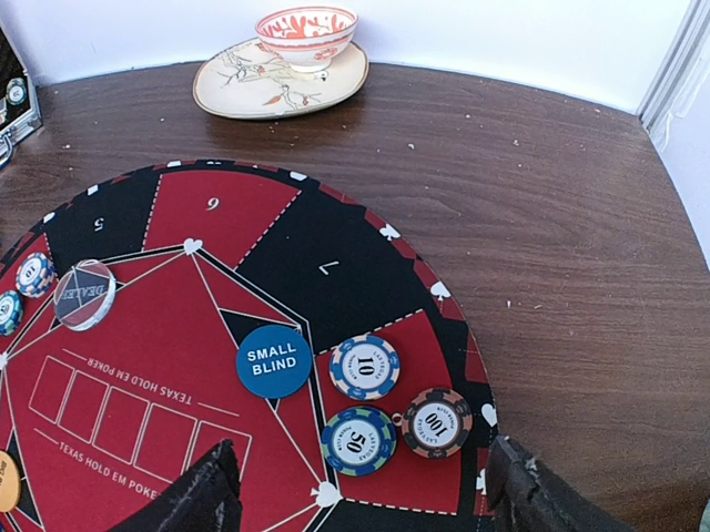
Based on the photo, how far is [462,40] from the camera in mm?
405

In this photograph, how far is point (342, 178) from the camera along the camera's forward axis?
315 millimetres

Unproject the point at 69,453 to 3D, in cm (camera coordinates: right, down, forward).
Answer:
(-20.1, 13.2, 18.2)

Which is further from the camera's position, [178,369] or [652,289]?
[652,289]

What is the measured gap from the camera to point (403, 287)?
10.15 inches

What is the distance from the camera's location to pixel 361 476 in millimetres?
190

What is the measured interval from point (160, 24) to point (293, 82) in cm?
25.1

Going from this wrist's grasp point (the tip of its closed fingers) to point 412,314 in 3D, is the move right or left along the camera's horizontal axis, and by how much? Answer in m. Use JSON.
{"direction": "right", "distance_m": 0.033}

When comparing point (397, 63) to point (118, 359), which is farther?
point (397, 63)

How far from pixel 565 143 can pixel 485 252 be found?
195 mm

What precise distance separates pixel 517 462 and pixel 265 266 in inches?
8.72

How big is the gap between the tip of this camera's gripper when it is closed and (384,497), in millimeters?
123

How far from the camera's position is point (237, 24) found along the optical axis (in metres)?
0.412

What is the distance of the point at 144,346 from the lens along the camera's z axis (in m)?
0.229

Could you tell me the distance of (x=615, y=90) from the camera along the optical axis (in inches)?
16.21

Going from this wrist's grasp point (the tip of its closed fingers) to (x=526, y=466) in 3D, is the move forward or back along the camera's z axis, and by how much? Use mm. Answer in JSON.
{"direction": "back", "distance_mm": 19}

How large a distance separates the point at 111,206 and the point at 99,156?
0.325 ft

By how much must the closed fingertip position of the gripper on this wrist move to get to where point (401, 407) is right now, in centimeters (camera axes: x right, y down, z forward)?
(2.3, 3.2, 12.2)

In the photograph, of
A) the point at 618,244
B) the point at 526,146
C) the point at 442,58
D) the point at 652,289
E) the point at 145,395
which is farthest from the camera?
the point at 442,58

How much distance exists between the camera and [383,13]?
38.9 cm

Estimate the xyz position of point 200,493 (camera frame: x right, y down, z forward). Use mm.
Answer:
(-35, 50, 66)

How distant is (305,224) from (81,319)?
19.4 cm

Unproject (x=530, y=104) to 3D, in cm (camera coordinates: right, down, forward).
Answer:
(20.5, -19.0, 39.3)

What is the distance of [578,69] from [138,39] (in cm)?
63.1

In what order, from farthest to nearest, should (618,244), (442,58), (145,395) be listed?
(442,58)
(618,244)
(145,395)

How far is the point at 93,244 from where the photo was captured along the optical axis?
10.78 inches

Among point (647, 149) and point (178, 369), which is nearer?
point (178, 369)
